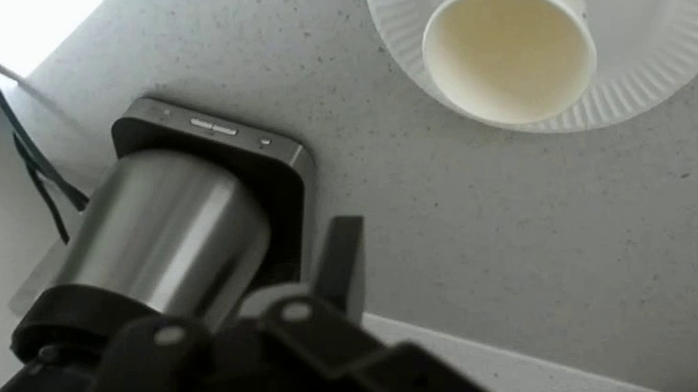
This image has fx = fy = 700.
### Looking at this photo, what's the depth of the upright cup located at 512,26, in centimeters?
32.3 cm

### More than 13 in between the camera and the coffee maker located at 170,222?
Yes

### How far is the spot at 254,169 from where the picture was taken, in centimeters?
58.0 cm

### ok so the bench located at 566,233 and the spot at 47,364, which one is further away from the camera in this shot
The bench located at 566,233

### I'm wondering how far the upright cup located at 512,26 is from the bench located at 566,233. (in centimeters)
28.6 cm

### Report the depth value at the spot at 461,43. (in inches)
13.4 in

